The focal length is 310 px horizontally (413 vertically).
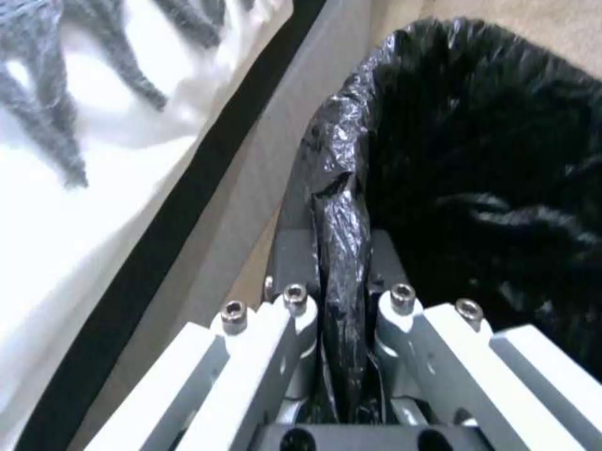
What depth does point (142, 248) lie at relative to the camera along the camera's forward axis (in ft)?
1.14

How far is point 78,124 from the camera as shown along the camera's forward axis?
24.0cm

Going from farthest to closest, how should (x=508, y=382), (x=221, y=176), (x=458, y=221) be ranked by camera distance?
(x=221, y=176)
(x=458, y=221)
(x=508, y=382)

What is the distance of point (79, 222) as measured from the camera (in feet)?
0.79

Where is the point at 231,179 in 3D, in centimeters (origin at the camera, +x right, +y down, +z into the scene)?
(-11.7, -5.7, 51.7)

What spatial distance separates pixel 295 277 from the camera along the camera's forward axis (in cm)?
10.1

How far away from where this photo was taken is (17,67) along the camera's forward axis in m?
0.21

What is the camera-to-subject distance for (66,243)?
0.766ft

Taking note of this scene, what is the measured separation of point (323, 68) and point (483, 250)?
60.2 centimetres

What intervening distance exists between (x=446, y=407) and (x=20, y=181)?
273mm

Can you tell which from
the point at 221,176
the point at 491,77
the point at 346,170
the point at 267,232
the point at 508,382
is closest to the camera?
the point at 508,382

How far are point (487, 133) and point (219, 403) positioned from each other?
0.17 metres

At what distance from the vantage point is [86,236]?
24.6 centimetres

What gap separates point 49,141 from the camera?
0.21 meters

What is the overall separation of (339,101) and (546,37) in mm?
822

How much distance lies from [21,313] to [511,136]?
1.076 feet

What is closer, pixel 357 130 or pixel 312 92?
pixel 357 130

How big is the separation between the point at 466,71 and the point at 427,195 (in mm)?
57

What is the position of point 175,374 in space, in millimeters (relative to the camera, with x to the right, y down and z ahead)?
(-30, 27, 72)

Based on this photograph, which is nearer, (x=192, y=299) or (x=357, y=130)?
(x=357, y=130)

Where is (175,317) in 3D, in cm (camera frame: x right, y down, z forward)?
(-19.1, 10.7, 46.3)

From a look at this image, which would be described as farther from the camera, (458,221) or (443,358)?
(458,221)

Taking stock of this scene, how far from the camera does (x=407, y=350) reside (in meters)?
0.09
